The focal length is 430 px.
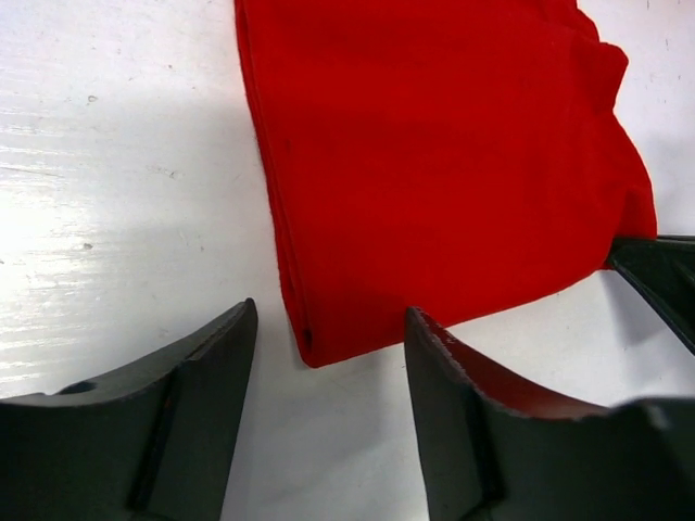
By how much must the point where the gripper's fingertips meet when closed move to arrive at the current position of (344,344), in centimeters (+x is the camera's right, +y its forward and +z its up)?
(0.5, 1.6, -1.4)

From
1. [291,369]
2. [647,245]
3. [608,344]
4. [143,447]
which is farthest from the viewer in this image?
[608,344]

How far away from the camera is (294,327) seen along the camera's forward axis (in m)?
0.160

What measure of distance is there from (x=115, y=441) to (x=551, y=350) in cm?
22.8

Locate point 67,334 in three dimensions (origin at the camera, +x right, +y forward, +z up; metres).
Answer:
(-0.083, 0.126, -0.021)

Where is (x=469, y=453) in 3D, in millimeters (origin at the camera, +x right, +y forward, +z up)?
(21, 71, -32)

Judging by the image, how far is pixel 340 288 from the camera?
0.166 metres

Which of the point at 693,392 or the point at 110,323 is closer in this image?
the point at 110,323

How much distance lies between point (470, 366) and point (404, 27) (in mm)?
165

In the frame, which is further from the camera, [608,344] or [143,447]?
[608,344]

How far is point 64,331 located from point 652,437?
0.468 feet

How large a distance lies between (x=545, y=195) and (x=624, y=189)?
2.50 inches

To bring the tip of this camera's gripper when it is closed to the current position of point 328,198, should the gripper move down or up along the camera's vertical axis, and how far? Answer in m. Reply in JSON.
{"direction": "up", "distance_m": 0.043}

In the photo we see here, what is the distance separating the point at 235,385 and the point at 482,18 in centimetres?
21.6

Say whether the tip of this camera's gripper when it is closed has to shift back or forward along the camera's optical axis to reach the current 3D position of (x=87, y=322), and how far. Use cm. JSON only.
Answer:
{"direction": "back", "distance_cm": 2.0}

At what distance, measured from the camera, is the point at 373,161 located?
0.179m

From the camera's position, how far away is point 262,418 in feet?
0.498

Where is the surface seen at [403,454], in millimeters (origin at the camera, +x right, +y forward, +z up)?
(24, 179, -81)

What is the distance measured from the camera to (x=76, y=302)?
128mm

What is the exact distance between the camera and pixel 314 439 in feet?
0.526

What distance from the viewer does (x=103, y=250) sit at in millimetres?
133

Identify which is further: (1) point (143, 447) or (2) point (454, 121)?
(2) point (454, 121)

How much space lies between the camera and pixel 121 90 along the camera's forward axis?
141mm

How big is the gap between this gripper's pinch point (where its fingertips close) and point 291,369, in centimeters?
2.8

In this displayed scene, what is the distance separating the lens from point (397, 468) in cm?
17.7

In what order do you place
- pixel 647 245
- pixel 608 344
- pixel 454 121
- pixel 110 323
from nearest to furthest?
1. pixel 110 323
2. pixel 454 121
3. pixel 647 245
4. pixel 608 344

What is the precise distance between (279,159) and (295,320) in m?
0.061
